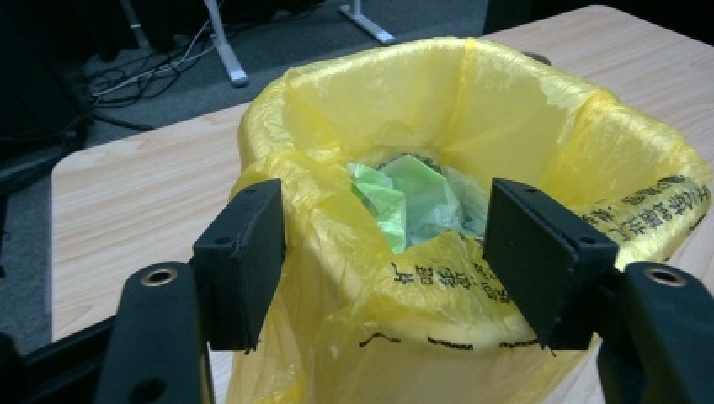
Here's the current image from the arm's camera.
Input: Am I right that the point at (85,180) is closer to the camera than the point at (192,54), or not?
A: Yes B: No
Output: A
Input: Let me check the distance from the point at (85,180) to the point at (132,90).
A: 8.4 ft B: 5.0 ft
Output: B
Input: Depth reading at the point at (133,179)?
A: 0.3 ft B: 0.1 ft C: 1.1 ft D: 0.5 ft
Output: C
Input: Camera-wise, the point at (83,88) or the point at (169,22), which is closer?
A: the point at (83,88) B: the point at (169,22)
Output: A
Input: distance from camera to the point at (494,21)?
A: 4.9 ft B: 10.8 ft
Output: A
